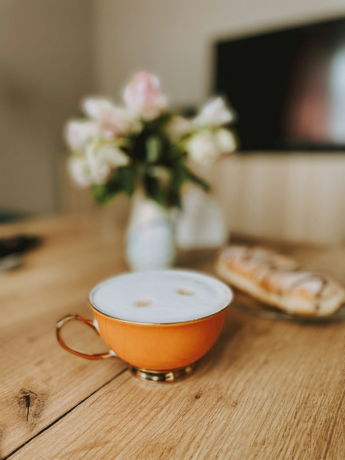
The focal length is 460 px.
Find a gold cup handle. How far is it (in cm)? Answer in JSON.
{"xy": [74, 349], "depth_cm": 33.6}
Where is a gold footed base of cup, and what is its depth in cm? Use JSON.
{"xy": [161, 375], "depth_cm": 32.8}
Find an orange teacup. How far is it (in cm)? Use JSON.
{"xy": [157, 321], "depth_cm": 30.0}
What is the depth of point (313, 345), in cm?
38.5
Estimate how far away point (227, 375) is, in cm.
34.1
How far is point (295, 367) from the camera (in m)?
0.354
